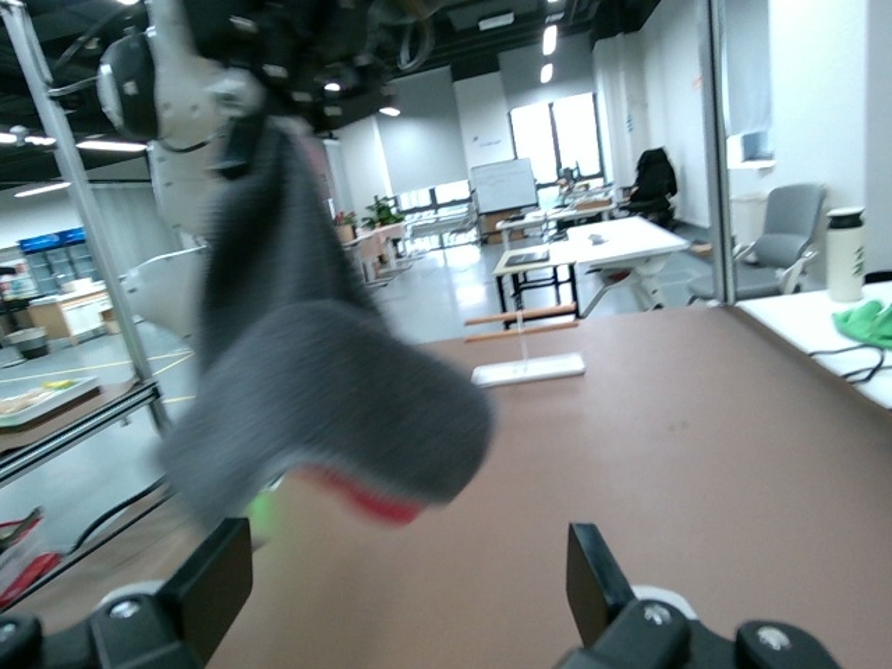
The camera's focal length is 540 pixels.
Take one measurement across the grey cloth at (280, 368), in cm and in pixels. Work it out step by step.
Real span ~ 10.9 cm
Edge pixels: (159, 458), (373, 301)
Apparent span = sqrt((373 - 159)**2 + (458 - 301)**2) = 265 px
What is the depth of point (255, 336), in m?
0.21
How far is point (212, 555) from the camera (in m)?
0.13
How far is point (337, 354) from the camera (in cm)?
20.6
